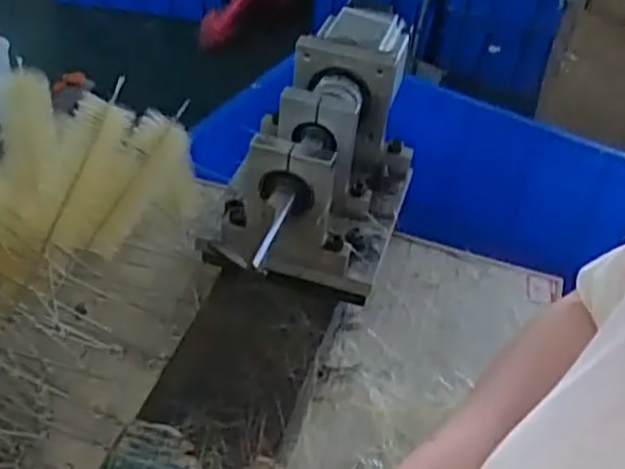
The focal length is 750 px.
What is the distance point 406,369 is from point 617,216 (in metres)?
0.686

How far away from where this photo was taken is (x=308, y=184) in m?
0.536

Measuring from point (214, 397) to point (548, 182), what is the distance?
2.569 feet

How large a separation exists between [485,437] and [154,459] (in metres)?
0.229

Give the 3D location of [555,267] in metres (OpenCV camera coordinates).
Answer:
(0.388, 0.053, 1.194)

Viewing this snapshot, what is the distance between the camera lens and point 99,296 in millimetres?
611

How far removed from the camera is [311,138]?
0.590 meters

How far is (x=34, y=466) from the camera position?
49.8cm

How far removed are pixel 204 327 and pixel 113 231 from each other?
0.467 ft

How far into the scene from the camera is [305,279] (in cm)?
60.0

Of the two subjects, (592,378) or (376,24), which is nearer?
(592,378)

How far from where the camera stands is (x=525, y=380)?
39.0cm

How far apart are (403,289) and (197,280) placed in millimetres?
188

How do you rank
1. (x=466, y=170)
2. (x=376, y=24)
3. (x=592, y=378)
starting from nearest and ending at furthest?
(x=592, y=378), (x=376, y=24), (x=466, y=170)

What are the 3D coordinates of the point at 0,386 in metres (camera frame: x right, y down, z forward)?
(-0.210, 0.102, 0.508)

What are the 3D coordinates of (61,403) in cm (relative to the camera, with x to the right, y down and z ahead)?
(-18.0, 12.1, 54.1)

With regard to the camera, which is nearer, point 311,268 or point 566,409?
point 566,409

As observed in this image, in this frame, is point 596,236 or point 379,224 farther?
point 596,236

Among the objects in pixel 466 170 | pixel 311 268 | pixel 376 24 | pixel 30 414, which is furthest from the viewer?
pixel 466 170

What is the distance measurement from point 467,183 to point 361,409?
0.601 metres

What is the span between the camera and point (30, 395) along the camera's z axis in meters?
0.519

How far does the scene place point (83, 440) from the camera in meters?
0.525

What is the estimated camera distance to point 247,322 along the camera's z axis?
23.03 inches
